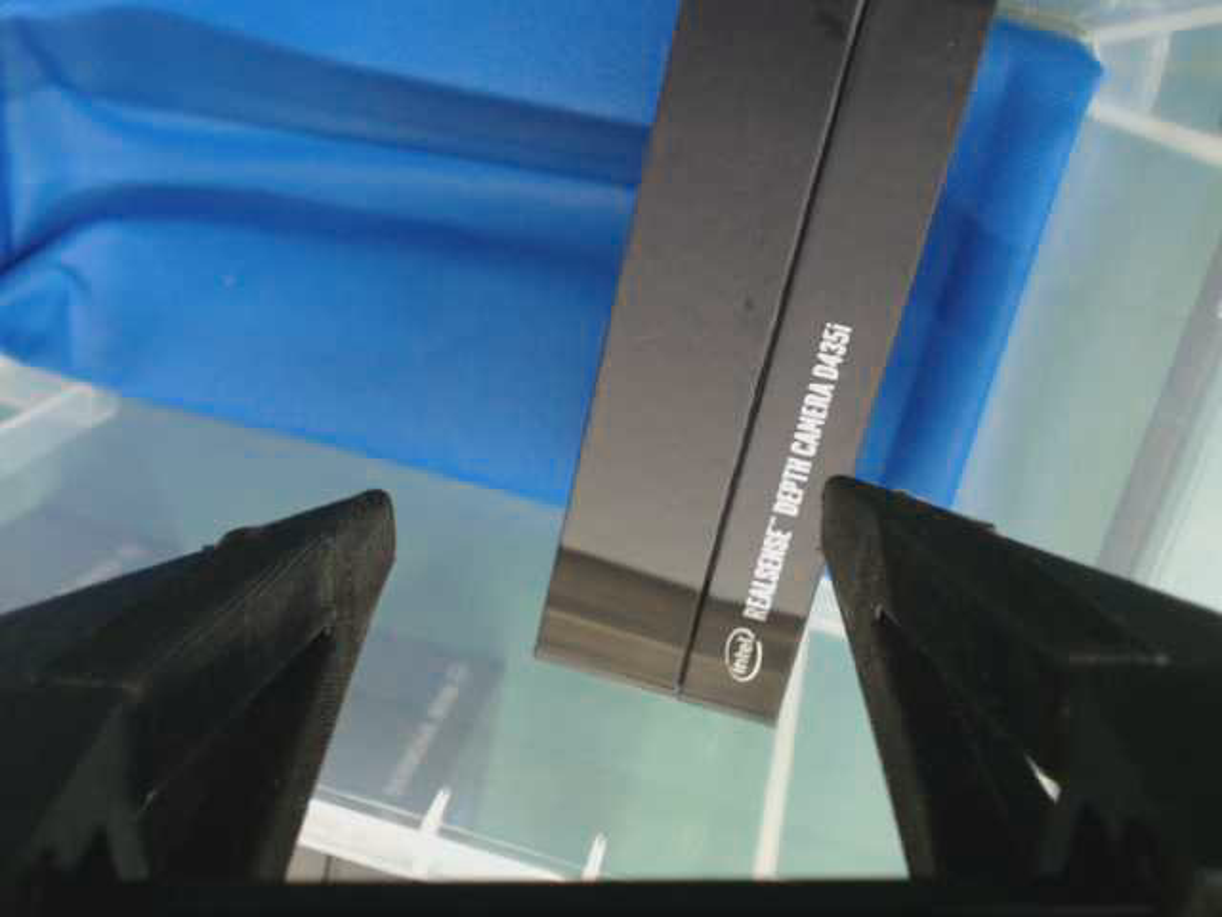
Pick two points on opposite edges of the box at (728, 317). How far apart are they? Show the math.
Physical size ~ 5.0 cm
Edges: (620, 286), (882, 362)
Size in the image = sqrt((882 - 620)**2 + (362 - 286)**2) = 273 px
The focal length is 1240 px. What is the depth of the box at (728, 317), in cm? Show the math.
Distance = focal length * physical size / size in the image = 1240 * 5.0 / 273 = 22.7 cm
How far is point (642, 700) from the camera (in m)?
0.390
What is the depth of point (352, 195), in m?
0.326
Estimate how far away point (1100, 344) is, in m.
0.319
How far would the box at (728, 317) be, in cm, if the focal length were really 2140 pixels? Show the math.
Distance = focal length * physical size / size in the image = 2140 * 5.0 / 273 = 39.2 cm
